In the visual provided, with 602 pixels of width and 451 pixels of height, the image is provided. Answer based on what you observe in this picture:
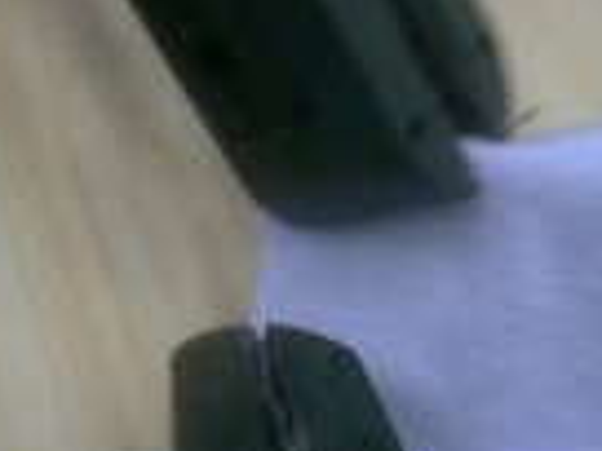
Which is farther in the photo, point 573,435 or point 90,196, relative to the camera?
point 90,196

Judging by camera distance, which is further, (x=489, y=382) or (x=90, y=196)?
(x=90, y=196)

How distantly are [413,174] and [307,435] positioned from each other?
0.136 ft

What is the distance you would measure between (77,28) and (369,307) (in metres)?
0.082

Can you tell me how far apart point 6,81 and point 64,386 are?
0.054 metres

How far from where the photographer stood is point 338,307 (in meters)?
0.104

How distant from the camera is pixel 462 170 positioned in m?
0.110

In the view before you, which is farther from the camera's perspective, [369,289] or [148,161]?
[148,161]

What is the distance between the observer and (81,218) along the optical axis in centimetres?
14.2

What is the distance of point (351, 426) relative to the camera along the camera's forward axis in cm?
7.5

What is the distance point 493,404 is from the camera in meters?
0.099

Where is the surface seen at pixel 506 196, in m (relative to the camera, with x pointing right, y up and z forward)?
(0.023, 0.003, 0.117)

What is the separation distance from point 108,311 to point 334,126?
47 mm

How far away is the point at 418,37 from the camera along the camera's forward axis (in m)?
0.109

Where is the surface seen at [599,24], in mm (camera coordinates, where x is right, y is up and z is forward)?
(46, 31, 163)

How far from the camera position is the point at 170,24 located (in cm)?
10.4

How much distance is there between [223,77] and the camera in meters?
0.108

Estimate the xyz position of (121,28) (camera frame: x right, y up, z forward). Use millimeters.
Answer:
(-30, 32, 159)

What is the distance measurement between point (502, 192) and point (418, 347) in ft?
0.083

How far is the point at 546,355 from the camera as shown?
99 millimetres

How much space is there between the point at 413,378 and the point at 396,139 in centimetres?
2.5
